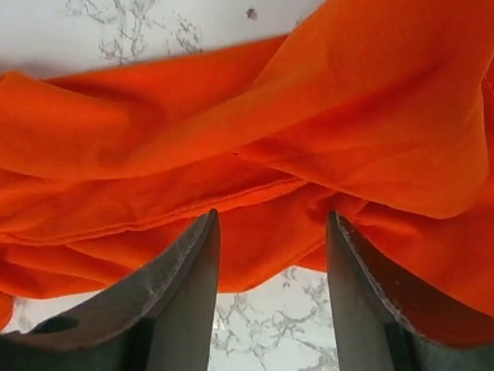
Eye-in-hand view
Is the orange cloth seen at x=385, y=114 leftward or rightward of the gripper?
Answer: right
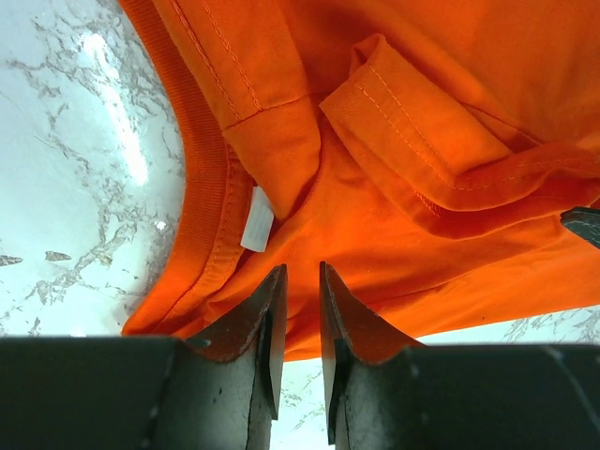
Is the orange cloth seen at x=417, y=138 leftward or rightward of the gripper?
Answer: right
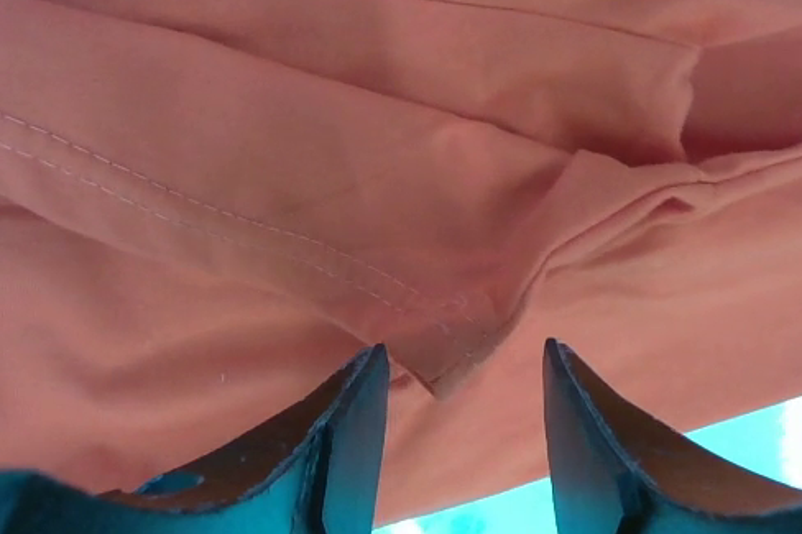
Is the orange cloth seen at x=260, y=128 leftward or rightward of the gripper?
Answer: left
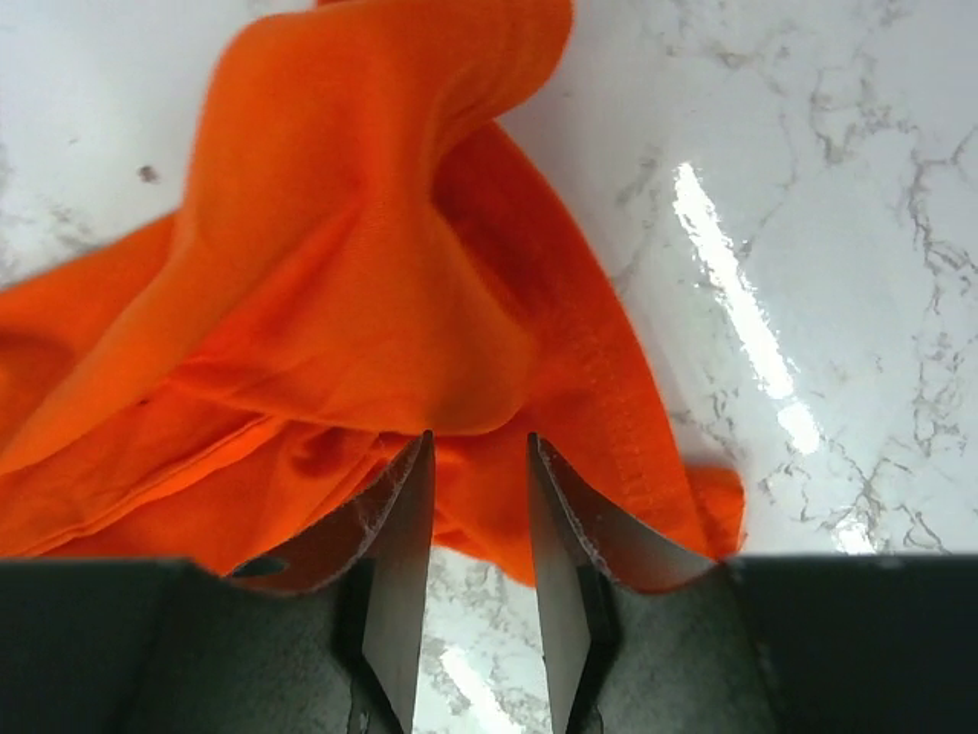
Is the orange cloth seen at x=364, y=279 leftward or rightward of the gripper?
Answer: left
